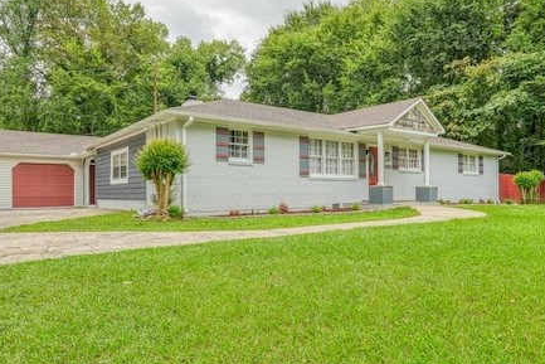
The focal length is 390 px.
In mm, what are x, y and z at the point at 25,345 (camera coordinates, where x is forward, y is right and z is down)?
(2282, -1498, 993)

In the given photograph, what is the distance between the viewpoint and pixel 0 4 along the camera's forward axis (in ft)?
81.0

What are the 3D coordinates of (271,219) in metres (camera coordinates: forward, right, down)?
(9.57, -0.04, 0.94)

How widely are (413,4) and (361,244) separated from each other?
73.0ft

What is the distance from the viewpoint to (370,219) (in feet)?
32.3

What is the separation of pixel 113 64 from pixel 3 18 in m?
7.53

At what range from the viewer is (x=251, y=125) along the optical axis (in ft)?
35.8

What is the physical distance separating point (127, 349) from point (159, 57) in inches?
1049

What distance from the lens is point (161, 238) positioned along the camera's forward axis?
253 inches

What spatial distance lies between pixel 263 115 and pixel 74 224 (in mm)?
6333

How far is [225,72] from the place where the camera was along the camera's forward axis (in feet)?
104

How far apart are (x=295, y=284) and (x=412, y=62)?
2393 cm

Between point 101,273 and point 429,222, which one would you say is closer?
point 101,273

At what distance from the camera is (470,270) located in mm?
4025

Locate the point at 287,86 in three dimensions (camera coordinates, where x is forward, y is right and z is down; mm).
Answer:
(28991, 1092, -7084)

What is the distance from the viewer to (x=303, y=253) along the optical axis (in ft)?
16.0

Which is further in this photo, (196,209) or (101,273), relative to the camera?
(196,209)

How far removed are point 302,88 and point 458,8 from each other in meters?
10.9

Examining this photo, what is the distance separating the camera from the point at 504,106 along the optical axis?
61.9 ft

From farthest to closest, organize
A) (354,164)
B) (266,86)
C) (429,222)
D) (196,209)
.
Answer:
(266,86) → (354,164) → (196,209) → (429,222)

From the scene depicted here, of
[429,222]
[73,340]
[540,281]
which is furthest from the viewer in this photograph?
[429,222]

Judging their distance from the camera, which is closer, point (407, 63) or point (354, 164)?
point (354, 164)

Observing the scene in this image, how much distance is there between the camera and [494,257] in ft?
15.0
